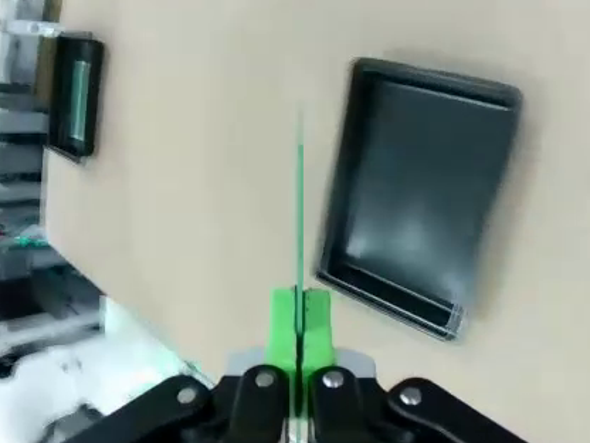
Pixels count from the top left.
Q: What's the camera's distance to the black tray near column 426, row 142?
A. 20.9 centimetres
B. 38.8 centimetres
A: B.
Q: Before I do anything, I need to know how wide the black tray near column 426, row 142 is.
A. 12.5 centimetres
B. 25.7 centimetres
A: A.
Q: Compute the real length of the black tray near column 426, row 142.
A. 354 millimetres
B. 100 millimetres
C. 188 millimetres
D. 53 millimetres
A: C.
